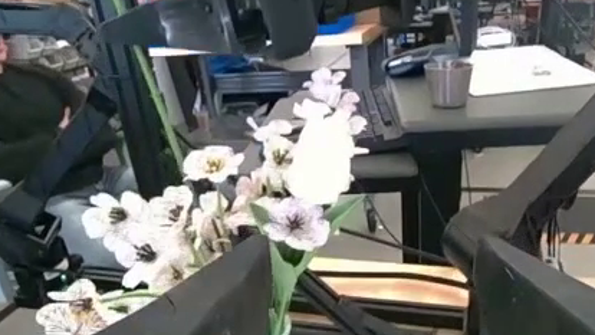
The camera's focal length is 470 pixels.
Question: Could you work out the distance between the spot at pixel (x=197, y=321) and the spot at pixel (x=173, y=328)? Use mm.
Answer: 3 mm

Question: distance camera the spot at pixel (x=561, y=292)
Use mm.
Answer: 72 mm

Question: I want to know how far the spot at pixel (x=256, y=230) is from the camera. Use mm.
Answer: 247 mm

